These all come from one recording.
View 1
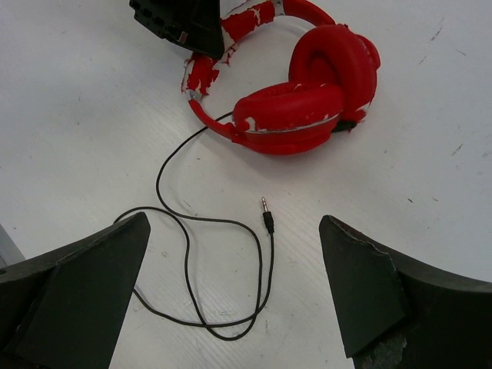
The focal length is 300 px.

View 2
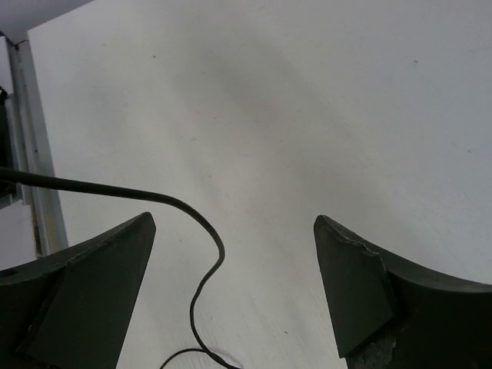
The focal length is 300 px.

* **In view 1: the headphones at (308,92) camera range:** 9.0in
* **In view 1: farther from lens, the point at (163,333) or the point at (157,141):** the point at (157,141)
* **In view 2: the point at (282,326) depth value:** 11.9in
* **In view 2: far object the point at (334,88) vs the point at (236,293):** the point at (334,88)
